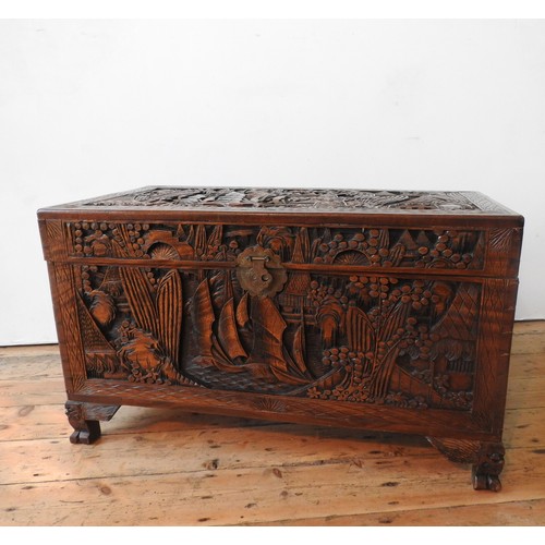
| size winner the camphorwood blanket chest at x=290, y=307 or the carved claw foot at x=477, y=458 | the camphorwood blanket chest |
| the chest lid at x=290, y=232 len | 0.88 meters |
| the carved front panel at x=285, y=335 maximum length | 0.75 meters |
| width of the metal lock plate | 0.10 meters |
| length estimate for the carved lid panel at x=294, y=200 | 0.92 meters |
